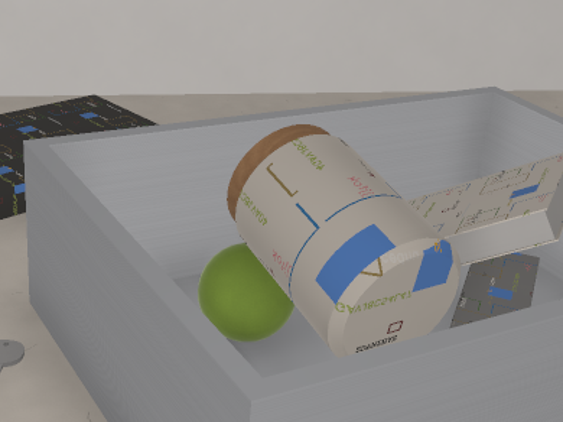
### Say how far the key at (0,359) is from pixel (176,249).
Approx. 15.6 cm

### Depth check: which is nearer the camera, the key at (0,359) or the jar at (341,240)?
The jar

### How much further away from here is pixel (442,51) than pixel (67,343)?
Approx. 71.8 cm

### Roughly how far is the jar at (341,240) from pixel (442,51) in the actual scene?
Approx. 85.6 cm

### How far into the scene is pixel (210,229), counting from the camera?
Approx. 70.3 cm

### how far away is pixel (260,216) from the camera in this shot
Approx. 55.9 cm

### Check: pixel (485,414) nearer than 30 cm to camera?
No

